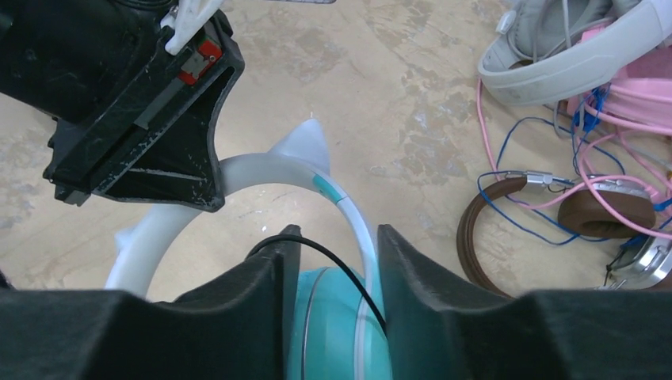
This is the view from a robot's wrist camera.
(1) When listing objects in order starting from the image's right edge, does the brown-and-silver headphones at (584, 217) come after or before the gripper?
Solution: before
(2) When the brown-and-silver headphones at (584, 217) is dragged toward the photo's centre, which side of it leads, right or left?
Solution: left
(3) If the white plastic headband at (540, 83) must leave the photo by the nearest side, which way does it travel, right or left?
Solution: right
